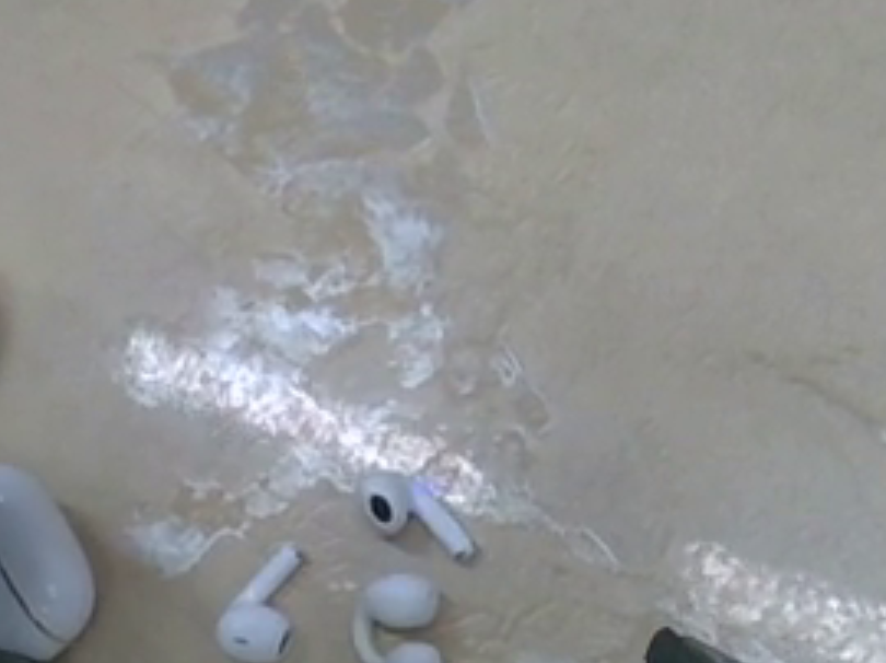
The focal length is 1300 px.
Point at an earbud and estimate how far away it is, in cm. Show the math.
Location: (392, 497)
Edges: (358, 493), (464, 528)
Span in pixels = √((464 - 358)² + (528 - 493)²) = 112 px
Actual span ≈ 2.7 cm
Distance = focal length · actual span / span in pixels = 1300 · 2.7 / 112 = 31.3 cm
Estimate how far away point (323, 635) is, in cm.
32.0
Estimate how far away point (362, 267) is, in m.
0.338
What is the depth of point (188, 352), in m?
0.351
